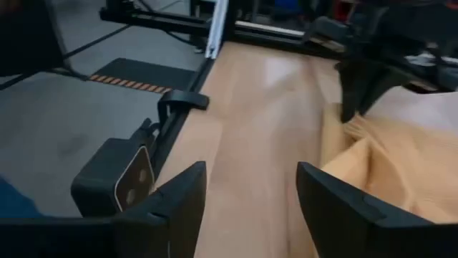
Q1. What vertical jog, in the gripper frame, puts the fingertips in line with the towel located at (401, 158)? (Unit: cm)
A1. down 6.6 centimetres

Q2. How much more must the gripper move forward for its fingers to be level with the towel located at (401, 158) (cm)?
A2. 14.0 centimetres

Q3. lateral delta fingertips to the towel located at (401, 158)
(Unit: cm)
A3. right 18.5 centimetres

